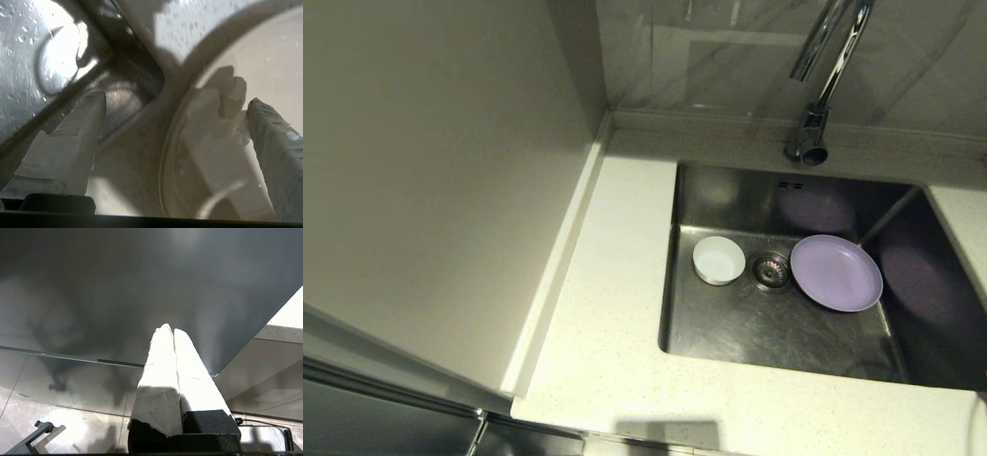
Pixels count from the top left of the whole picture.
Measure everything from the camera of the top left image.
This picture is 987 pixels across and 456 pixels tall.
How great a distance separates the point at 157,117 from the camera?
0.15 meters

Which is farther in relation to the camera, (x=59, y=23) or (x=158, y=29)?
(x=59, y=23)

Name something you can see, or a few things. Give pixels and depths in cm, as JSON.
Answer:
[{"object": "cream plate", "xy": [295, 63], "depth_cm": 16.4}]

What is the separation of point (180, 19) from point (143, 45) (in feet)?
0.10

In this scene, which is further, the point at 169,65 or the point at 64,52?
the point at 64,52

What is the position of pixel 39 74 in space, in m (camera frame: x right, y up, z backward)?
(-0.174, 0.061, -0.319)

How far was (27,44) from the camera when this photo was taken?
30.4 centimetres

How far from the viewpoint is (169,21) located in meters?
0.14

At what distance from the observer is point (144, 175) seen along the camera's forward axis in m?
0.17

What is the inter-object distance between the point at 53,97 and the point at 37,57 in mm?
66

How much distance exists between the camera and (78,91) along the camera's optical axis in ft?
1.12

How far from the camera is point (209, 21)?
0.487 ft

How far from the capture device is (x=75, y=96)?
1.124 feet

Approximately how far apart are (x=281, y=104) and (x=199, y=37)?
9.5cm

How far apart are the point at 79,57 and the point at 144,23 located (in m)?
0.22

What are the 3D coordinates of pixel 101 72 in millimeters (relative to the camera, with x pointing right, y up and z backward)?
(-82, 67, -339)

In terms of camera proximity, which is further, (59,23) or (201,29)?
(59,23)

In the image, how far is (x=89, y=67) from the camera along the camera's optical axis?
1.096 feet
